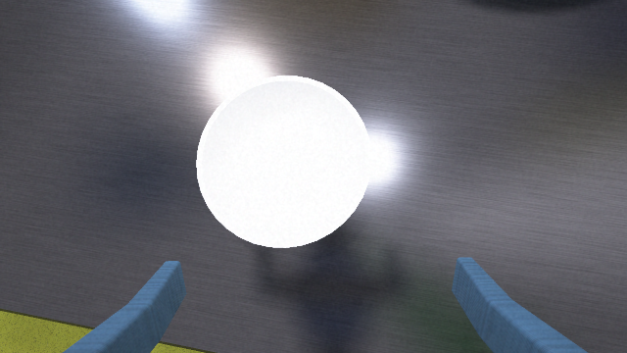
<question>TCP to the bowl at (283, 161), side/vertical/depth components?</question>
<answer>Estimate: 19 mm to the left, 16 mm up and 79 mm forward.</answer>
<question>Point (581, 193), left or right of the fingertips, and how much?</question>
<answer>About 140 mm to the right.</answer>
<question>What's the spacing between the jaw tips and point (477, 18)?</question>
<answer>That's about 180 mm.</answer>
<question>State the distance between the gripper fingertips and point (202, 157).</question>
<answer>Around 95 mm to point (202, 157).</answer>
